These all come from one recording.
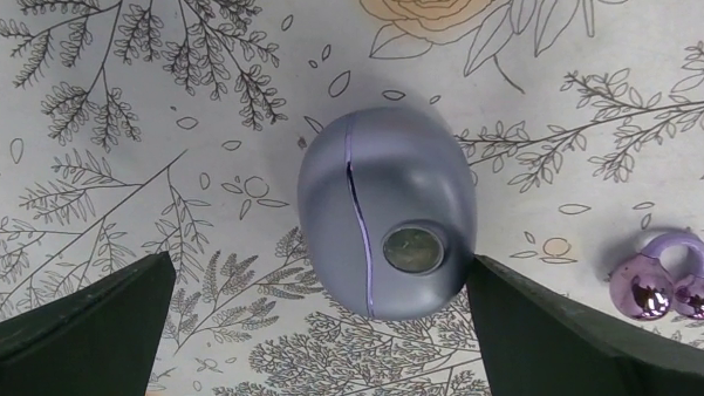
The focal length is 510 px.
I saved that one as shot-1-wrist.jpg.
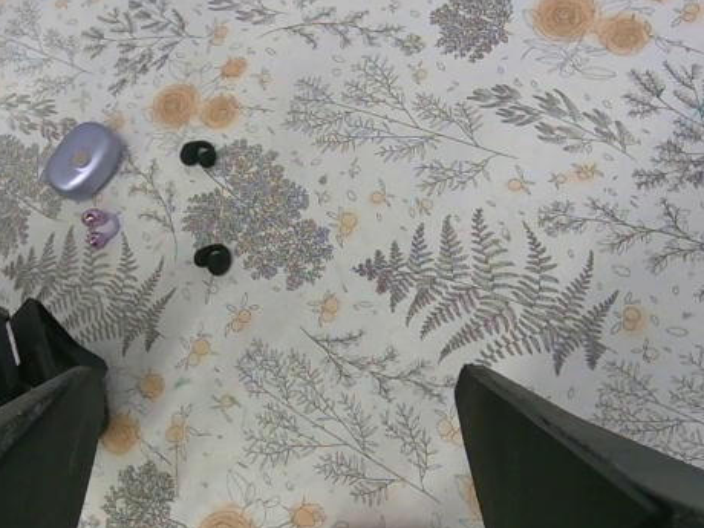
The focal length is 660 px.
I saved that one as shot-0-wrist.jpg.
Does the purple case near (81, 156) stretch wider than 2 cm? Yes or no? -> Yes
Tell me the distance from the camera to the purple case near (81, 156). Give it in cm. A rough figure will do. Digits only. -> 50
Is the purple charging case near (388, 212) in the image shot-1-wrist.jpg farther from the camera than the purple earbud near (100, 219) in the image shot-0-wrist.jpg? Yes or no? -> No
